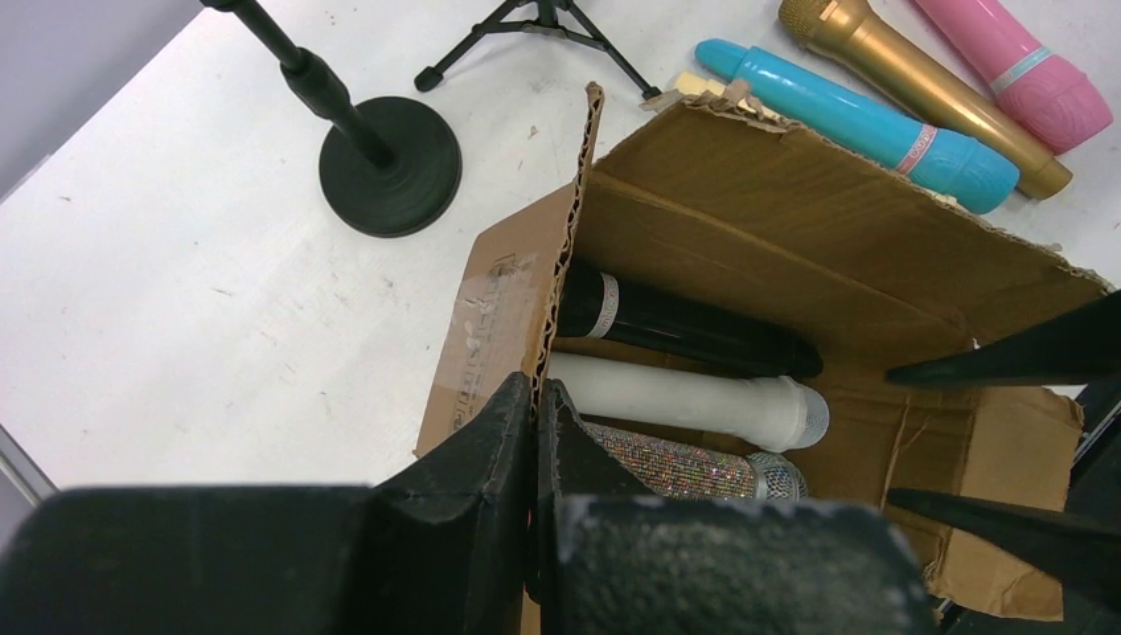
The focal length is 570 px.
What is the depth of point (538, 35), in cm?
45.2
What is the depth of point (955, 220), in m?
0.177
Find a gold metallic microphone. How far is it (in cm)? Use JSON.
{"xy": [838, 27], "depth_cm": 40.2}
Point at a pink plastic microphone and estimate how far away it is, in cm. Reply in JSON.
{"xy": [1048, 98], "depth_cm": 38.4}
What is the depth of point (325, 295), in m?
0.439
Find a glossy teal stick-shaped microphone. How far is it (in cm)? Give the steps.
Location: (940, 158)
Opposite edges: (708, 41), (1009, 193)
Apparent size = √((1009 − 708)² + (193 − 41)²) = 337 px
Actual size ≈ 23.1 cm
Distance from the camera = focal length × actual size ÷ apparent size = 570 × 23.1 ÷ 337 = 39.1 cm
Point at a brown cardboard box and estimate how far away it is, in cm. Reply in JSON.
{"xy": [730, 212], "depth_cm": 20.5}
